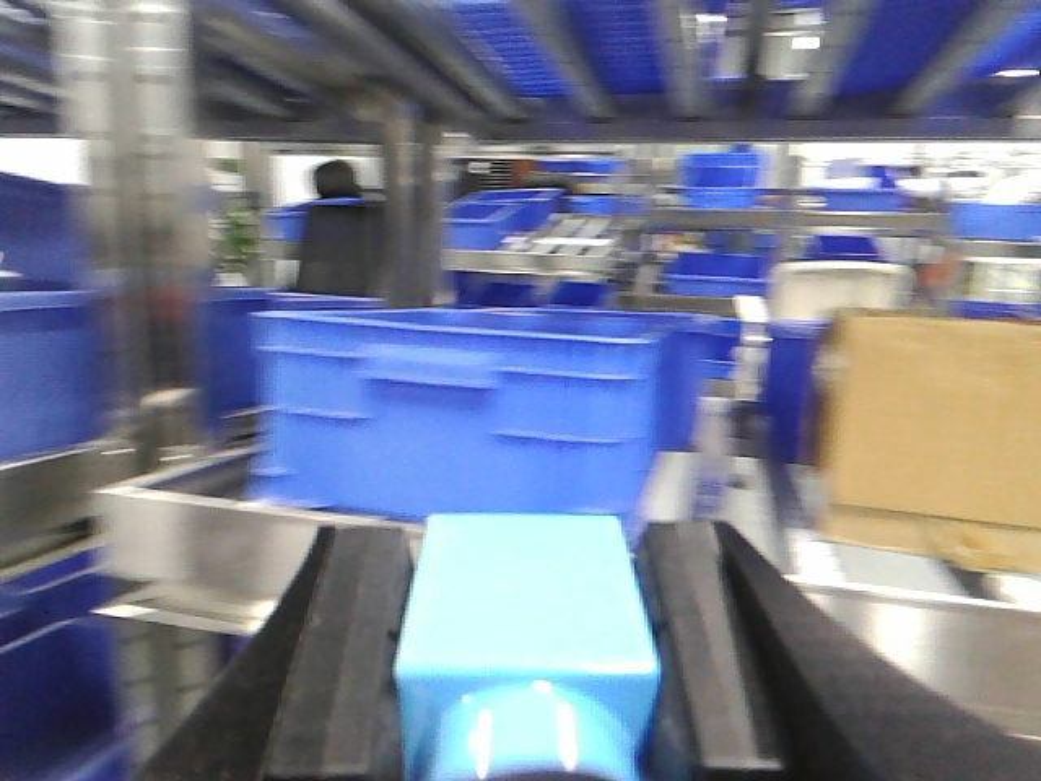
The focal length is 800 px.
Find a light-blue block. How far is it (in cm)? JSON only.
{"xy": [524, 610], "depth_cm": 9.5}
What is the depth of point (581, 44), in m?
0.93
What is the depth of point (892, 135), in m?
1.06
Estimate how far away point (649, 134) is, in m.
1.12
